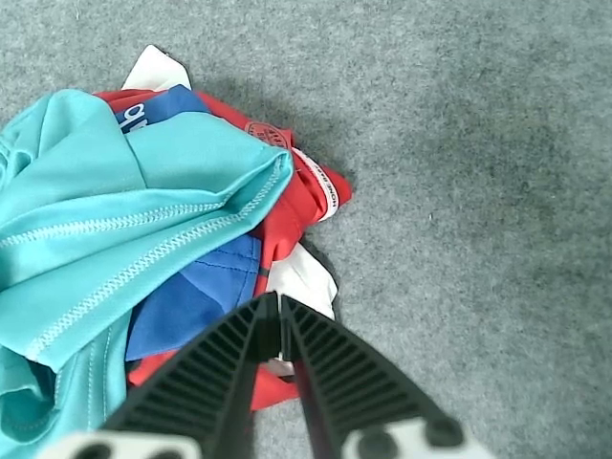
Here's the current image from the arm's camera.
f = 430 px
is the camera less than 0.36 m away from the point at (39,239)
yes
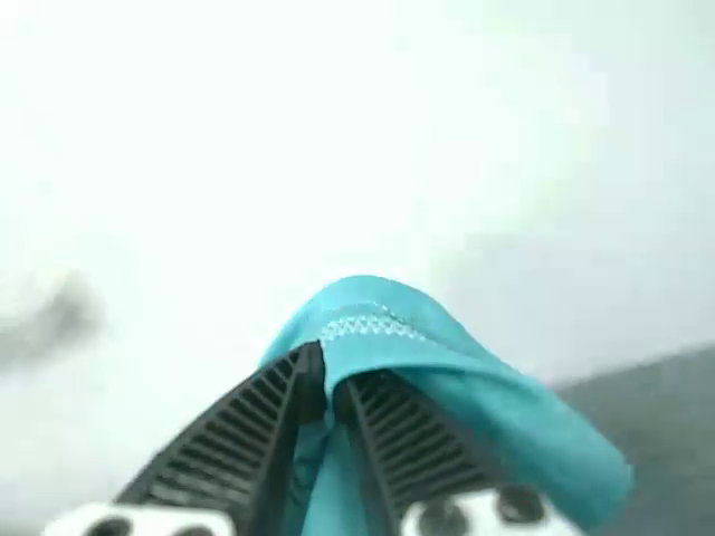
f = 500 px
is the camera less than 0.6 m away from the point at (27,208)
yes
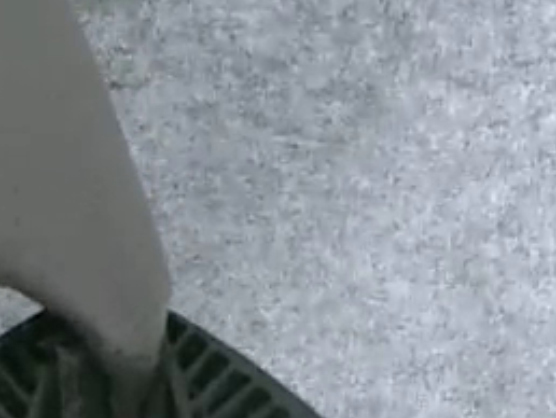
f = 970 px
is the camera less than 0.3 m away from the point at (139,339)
yes
